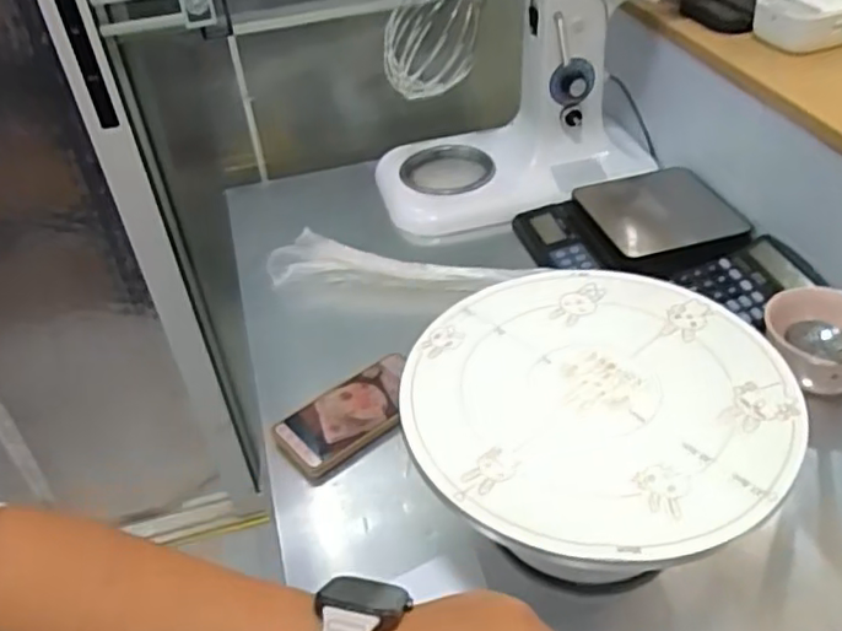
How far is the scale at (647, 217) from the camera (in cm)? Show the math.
Edges: (530, 256), (738, 210)
Real span parallel to the image plane ~ 26.5 cm
Apparent span = sqrt((738 - 530)**2 + (256 - 210)**2) = 213 px
Focal length ~ 760 px
Distance = focal length * real span / apparent span = 760 * 26.5 / 213 = 94.6 cm
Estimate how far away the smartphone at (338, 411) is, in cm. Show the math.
Edges: (276, 445), (404, 360)
Real span parallel to the image plane ~ 15.3 cm
Apparent span = sqrt((404 - 276)**2 + (445 - 360)**2) = 154 px
Distance = focal length * real span / apparent span = 760 * 15.3 / 154 = 75.5 cm
